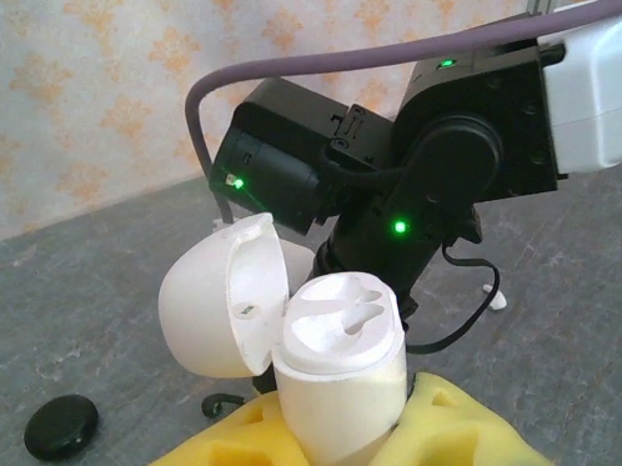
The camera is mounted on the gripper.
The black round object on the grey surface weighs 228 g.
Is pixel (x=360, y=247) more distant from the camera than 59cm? No.
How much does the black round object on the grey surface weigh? The black round object weighs 228 g.
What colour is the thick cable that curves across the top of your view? Dusty purple
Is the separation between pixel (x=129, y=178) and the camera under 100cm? Yes.
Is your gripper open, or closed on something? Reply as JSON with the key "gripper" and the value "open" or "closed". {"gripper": "closed"}
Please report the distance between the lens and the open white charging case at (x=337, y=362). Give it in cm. 6.8cm.
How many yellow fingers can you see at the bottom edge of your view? There are two yellow fingers.
